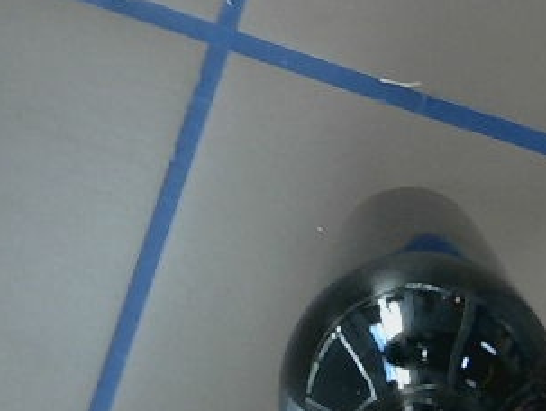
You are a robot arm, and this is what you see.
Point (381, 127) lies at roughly 387 millimeters from the camera.
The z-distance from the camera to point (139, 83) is 397 millimeters.
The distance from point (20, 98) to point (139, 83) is 56 millimeters.
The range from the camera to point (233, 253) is 401 millimeters.
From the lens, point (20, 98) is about 405 millimeters away.
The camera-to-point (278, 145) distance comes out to 393 millimeters.
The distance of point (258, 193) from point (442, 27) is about 116 millimeters.
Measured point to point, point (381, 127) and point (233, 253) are 92 millimeters apart.
